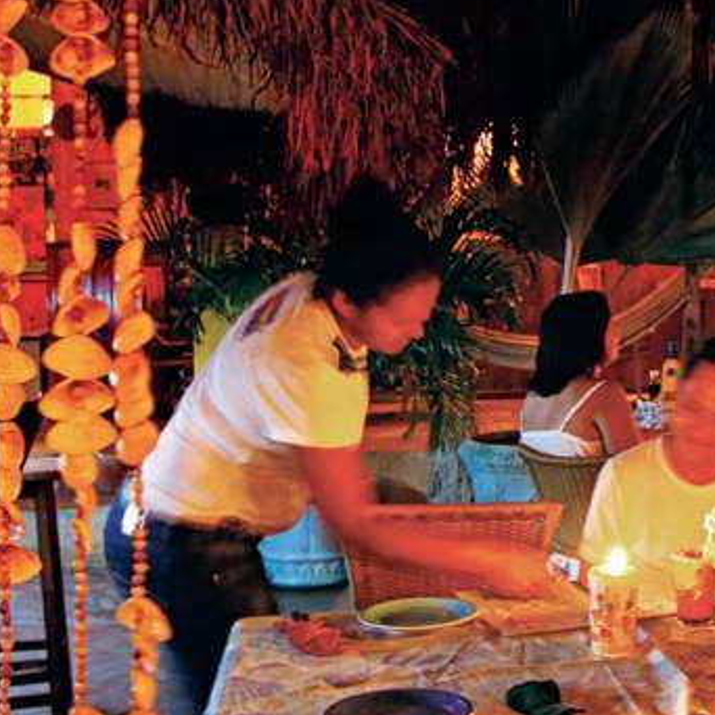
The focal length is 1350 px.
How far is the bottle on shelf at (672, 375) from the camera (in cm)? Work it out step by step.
Edges: (678, 347), (660, 401)
Physical size ≈ 32.5 cm
Size in pixels = √((678 - 660)² + (401 - 347)²) = 57 px
Depth = focal length · physical size / size in pixels = 1350 · 32.5 / 57 = 769.7 cm
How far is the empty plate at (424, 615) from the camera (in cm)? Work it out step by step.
Edges: (357, 620), (476, 609)
Physical size ≈ 25.6 cm
Size in pixels = √((476 - 357)² + (620 - 609)²) = 120 px
Depth = focal length · physical size / size in pixels = 1350 · 25.6 / 120 = 288.0 cm
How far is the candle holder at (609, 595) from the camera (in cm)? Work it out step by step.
Edges: (611, 550), (614, 655)
Physical size ≈ 20.8 cm
Size in pixels = √((614 - 611)² + (655 - 550)²) = 105 px
Depth = focal length · physical size / size in pixels = 1350 · 20.8 / 105 = 267.4 cm
